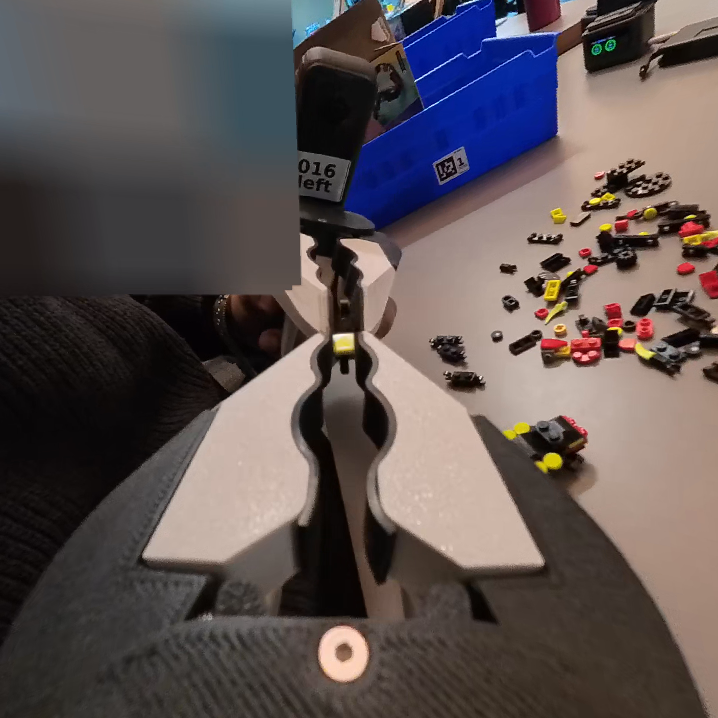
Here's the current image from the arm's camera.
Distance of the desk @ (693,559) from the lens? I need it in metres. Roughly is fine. About 0.17 meters.
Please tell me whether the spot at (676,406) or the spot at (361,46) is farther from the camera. The spot at (361,46).
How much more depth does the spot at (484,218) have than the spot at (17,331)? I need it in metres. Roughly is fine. About 0.29 meters.
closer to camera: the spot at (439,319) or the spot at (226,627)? The spot at (226,627).
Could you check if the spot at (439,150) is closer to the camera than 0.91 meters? Yes.
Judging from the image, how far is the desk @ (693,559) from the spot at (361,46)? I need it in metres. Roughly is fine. About 0.63 meters.
